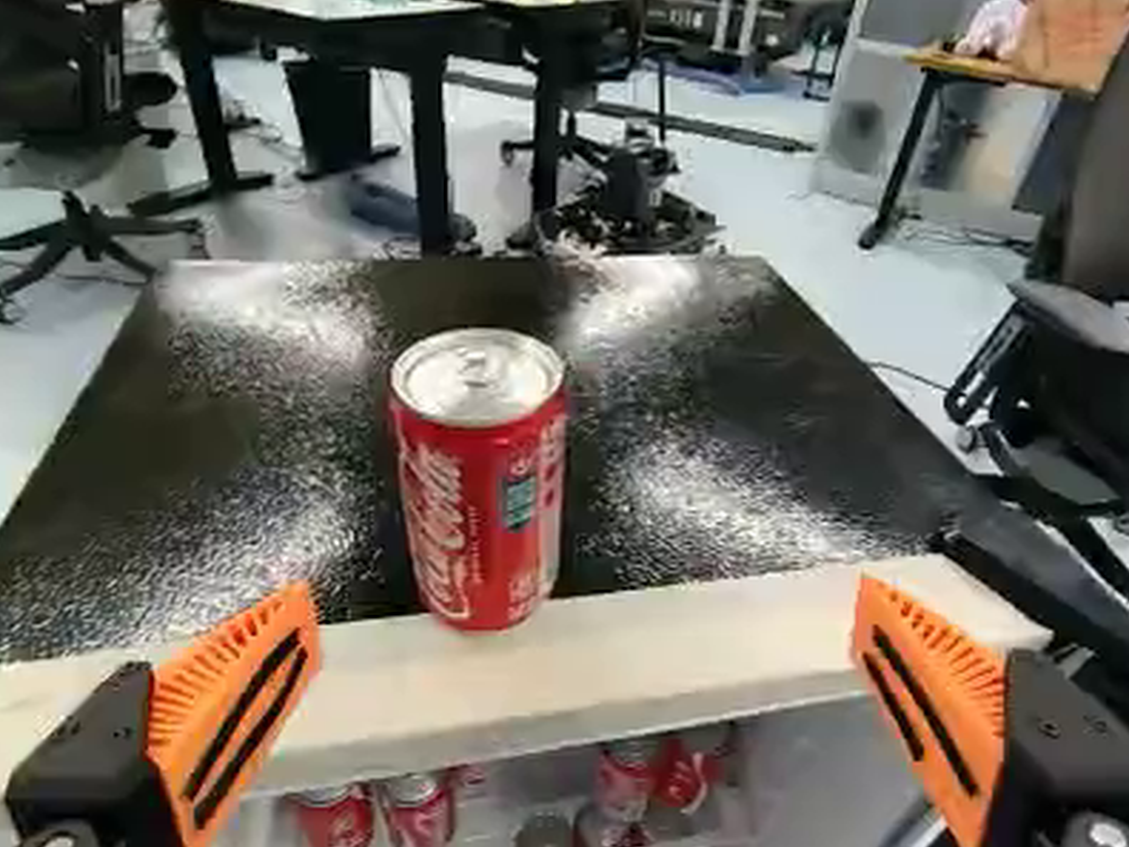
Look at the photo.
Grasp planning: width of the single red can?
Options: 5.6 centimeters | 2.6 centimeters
5.6 centimeters
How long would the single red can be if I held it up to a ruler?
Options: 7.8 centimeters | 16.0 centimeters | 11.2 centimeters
11.2 centimeters
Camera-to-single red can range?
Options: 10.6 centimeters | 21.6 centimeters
21.6 centimeters
